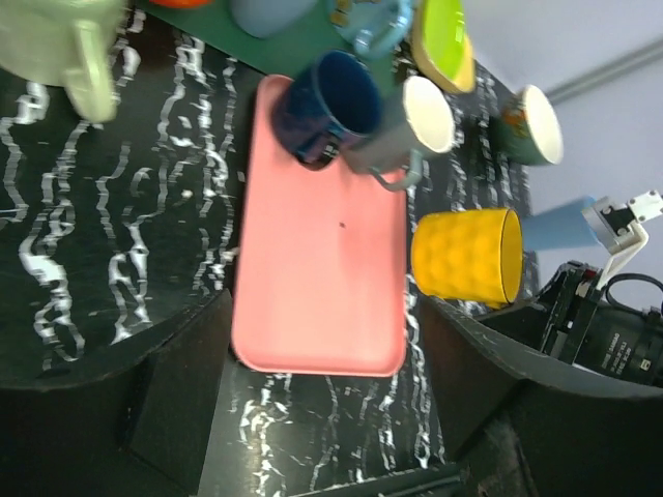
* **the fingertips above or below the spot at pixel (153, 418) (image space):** Above.
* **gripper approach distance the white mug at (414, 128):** 10 inches.
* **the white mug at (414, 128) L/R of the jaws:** Right.
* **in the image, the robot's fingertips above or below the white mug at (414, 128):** Below.
